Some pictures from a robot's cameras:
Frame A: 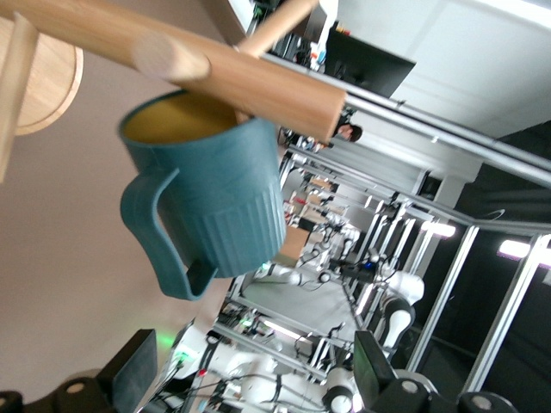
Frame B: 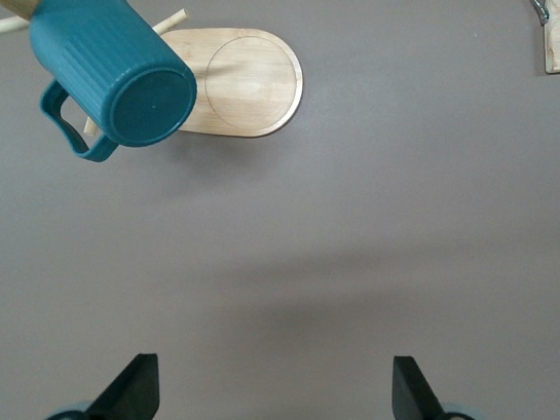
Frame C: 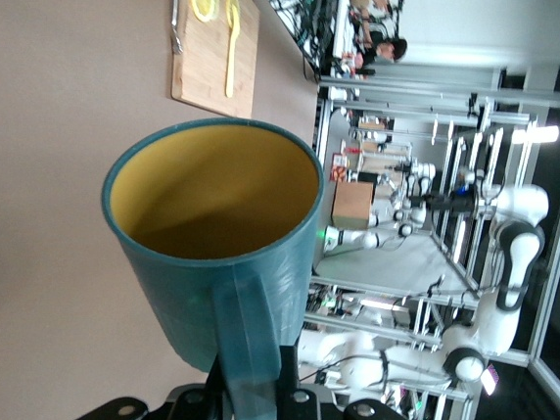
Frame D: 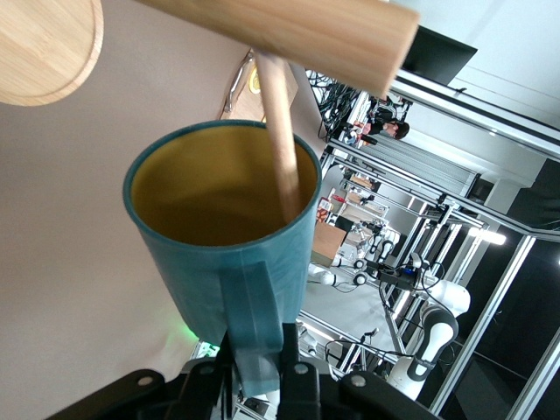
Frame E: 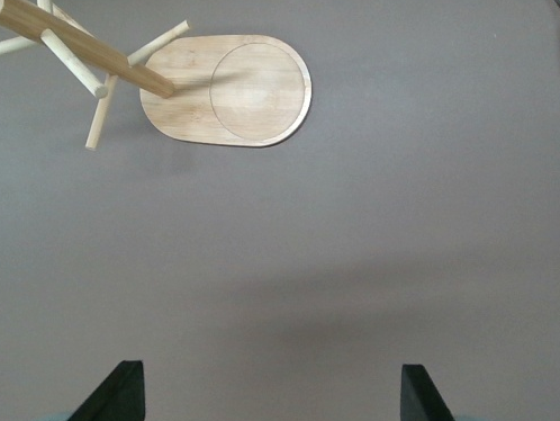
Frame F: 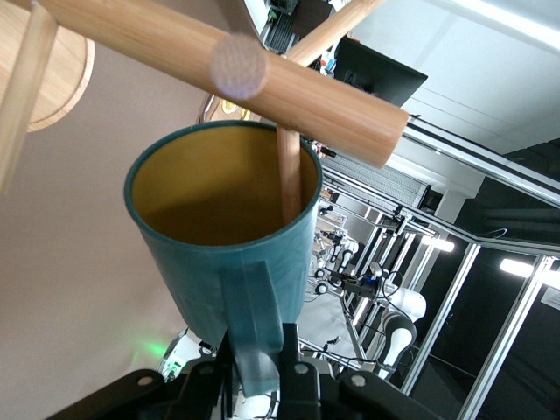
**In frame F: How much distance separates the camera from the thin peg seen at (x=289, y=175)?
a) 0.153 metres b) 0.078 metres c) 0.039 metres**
a)

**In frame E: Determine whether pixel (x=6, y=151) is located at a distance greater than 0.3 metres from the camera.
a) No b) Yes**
b)

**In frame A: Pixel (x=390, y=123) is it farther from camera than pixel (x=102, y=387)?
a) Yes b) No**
a)

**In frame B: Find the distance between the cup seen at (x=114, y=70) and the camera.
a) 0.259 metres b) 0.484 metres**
a)

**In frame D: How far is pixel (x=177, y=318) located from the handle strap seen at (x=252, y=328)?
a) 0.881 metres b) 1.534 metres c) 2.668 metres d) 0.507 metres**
a)

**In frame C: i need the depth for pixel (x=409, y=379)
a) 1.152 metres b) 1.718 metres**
a)

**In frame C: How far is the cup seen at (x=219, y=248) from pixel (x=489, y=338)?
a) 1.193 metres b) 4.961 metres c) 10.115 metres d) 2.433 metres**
a)

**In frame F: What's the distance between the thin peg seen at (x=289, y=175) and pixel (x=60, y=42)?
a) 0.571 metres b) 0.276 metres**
b)

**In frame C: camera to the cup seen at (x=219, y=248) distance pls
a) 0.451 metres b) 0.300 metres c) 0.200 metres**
c)

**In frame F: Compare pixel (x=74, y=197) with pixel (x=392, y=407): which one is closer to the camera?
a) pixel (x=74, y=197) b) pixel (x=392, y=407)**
b)

